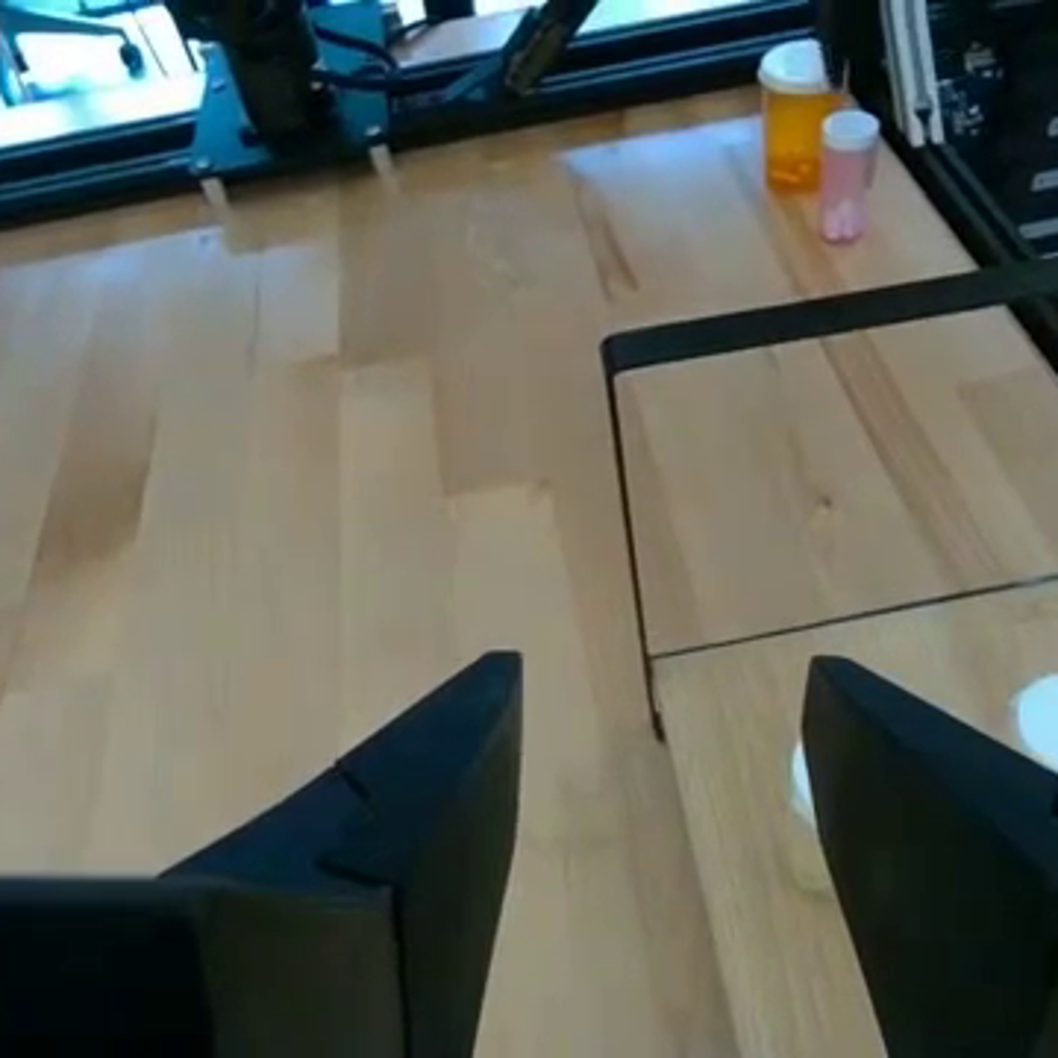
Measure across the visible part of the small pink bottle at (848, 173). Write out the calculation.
Real size: about 6.8 cm
Edges: (844, 243), (852, 111)
Size in the image = sqrt((852 - 844)^2 + (243 - 111)^2) = 132 px
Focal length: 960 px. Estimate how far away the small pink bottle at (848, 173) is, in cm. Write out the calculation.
Distance = focal length * real size / size in the image = 960 * 6.8 / 132 = 49.5 cm
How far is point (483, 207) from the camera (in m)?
0.571
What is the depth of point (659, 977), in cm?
29.4
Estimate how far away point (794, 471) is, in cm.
41.5
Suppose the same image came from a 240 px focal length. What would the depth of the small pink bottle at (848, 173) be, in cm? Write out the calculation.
Distance = focal length * real size / size in the image = 240 * 6.8 / 132 = 12.4 cm
